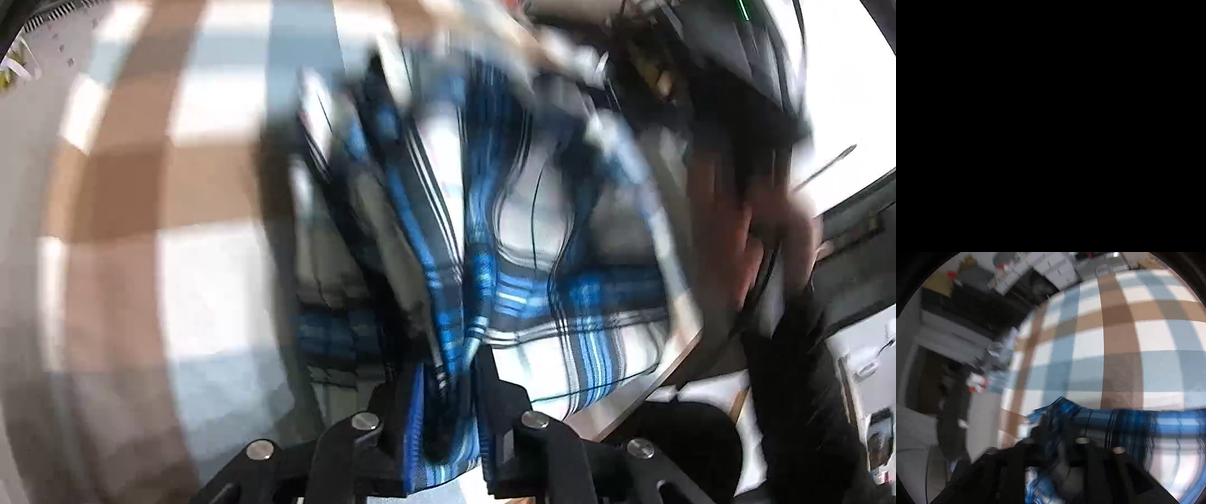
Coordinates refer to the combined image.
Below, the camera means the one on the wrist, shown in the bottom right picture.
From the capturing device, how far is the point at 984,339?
6.296 ft

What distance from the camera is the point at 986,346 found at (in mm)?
2103

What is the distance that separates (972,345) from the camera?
195.1cm

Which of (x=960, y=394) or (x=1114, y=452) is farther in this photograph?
(x=960, y=394)

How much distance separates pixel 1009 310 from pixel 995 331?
625 millimetres

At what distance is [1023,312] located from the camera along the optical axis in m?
1.348

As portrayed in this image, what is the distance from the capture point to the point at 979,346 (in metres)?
2.036

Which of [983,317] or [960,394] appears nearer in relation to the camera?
[960,394]

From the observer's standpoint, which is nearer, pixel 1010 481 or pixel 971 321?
pixel 1010 481

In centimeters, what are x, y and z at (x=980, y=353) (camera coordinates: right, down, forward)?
(-157.0, -64.3, 211.5)

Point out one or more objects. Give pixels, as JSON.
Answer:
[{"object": "garment", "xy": [1137, 422]}]

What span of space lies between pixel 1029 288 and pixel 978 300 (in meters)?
0.703

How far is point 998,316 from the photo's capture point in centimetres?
138.9

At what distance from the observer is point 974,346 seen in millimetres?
1986

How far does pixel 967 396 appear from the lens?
3.321 ft

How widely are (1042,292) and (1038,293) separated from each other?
56mm

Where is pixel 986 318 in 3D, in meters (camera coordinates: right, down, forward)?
(-1.056, -1.014, 1.415)

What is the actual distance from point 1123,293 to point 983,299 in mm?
1632
